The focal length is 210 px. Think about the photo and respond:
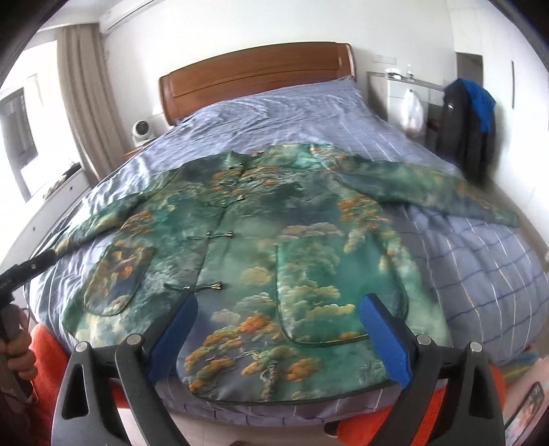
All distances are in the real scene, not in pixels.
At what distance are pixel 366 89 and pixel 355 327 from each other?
2.16 meters

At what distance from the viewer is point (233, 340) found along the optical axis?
197 millimetres

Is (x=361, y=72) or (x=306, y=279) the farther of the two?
(x=361, y=72)

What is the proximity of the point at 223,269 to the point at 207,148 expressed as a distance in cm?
71.9

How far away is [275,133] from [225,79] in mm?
1244

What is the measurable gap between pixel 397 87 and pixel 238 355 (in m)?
1.88

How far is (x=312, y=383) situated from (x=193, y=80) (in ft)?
7.21

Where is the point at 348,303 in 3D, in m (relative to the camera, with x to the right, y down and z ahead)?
(0.075, 0.071, 0.211)

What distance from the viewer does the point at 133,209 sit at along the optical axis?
0.44 meters

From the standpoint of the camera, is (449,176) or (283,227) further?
(449,176)

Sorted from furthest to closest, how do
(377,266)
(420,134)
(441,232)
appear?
(420,134)
(441,232)
(377,266)

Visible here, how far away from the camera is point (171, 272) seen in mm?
275

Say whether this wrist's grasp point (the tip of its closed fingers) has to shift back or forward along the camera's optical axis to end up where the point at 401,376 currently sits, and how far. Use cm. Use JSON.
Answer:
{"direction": "back", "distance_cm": 7.5}

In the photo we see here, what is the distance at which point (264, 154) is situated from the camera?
55.6cm

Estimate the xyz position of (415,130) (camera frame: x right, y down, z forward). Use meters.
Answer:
(1.093, -0.846, 1.273)

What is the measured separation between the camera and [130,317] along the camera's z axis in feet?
0.72

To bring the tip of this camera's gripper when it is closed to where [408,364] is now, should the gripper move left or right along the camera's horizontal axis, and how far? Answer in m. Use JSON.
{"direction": "right", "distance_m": 0.045}

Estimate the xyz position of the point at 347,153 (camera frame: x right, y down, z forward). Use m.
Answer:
(0.169, -0.202, 0.466)

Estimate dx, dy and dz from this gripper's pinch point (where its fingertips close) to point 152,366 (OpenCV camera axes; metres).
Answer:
(-0.046, 0.010, -0.073)

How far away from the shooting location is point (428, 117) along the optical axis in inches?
48.92

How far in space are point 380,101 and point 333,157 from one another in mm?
1554

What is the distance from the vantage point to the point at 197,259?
0.29 meters

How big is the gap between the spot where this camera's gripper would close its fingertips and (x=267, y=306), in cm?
10.3

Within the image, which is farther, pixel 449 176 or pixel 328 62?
pixel 328 62

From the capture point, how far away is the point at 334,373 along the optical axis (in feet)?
0.52

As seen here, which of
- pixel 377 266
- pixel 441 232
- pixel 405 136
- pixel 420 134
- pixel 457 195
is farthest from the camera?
pixel 420 134

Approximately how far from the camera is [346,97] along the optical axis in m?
1.28
